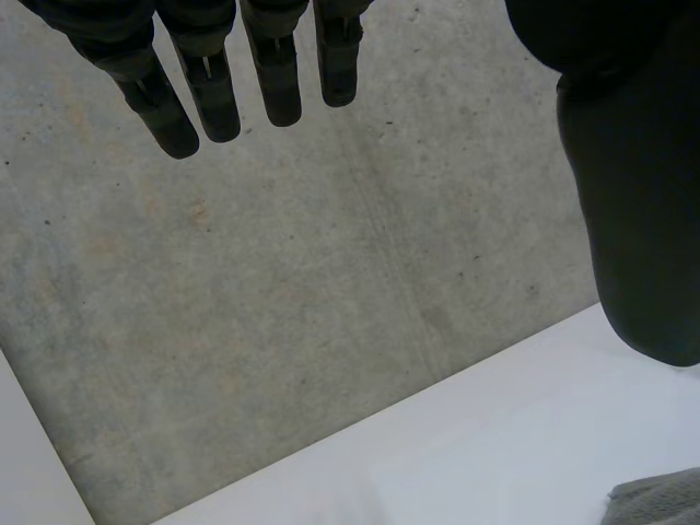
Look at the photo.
Question: From where this photo was taken, how far away is the spot at pixel (56,432)? (in m) A rough figure will do.
Answer: 0.62 m.

Question: I need to know which is nearer the camera, the spot at pixel (467,454) or the spot at pixel (459,31).
Answer: The spot at pixel (467,454).

Question: Please report the distance between the lens and the spot at pixel (295,147). (in m) A rough figure will do.
Answer: 0.65 m.

